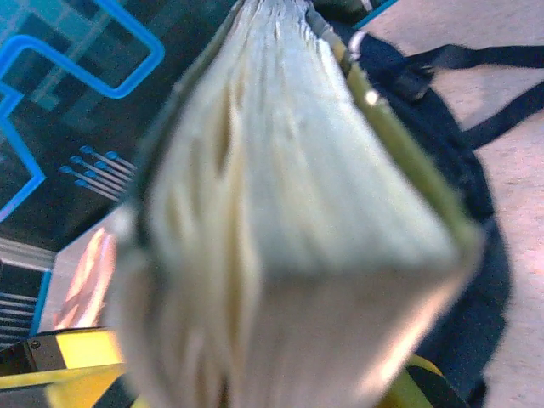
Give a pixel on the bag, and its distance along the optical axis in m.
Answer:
(459, 170), 0.266 m

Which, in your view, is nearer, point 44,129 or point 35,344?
point 35,344

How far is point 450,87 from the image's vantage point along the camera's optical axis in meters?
0.347

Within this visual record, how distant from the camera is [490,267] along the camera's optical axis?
0.819ft

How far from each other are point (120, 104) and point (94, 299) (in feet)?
1.129

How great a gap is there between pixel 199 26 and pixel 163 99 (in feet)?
0.449

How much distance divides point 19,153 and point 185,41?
378mm

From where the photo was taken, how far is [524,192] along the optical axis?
0.270 m

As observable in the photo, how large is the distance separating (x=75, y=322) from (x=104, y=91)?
404mm

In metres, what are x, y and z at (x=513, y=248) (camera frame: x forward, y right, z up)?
(0.260, 0.190, -0.033)

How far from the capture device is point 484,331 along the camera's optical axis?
9.00 inches

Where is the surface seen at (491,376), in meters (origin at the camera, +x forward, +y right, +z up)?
(0.239, 0.158, -0.122)

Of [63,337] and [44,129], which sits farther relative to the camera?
[44,129]

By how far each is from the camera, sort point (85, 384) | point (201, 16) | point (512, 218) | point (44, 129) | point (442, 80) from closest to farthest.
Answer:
point (85, 384), point (512, 218), point (442, 80), point (201, 16), point (44, 129)

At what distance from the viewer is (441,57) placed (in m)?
0.348

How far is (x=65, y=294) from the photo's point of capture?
0.718 m

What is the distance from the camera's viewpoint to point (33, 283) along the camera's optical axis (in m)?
0.827

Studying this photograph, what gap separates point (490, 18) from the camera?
35.0cm
